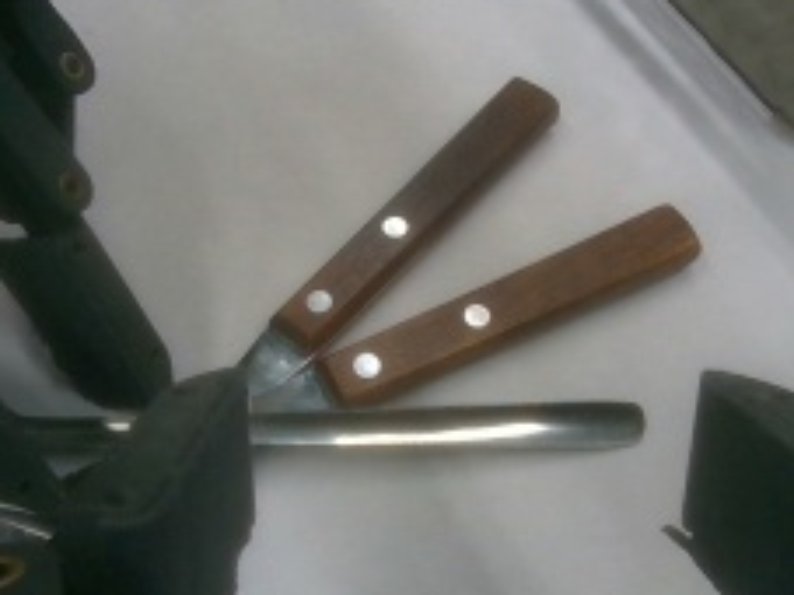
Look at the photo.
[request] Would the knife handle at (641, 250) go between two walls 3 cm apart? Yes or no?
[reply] Yes.
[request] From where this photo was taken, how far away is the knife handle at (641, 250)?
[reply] 18.1 cm.
